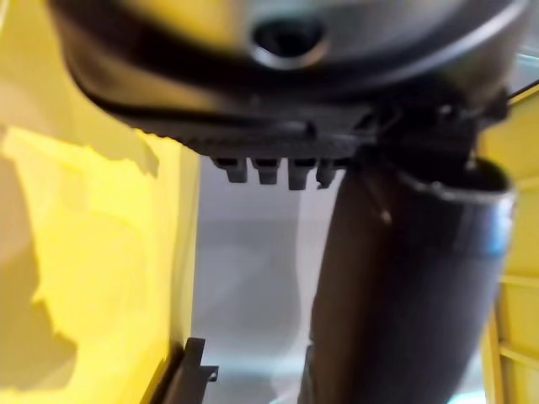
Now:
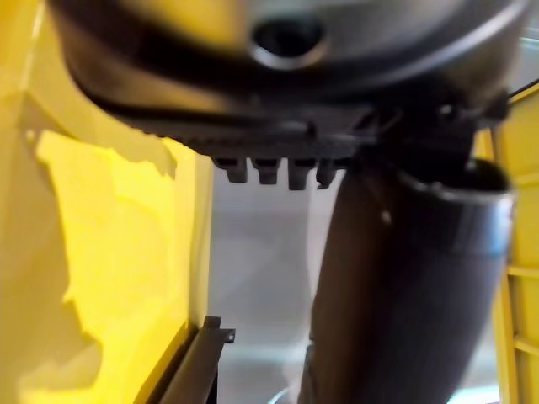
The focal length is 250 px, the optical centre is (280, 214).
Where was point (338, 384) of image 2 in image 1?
on the gripper
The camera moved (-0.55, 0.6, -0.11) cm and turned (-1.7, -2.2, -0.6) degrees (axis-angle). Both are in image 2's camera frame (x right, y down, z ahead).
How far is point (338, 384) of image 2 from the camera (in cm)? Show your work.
In image 1: it moves with the camera, so can't triangulate
Depth by eye ≈ 6.8 cm
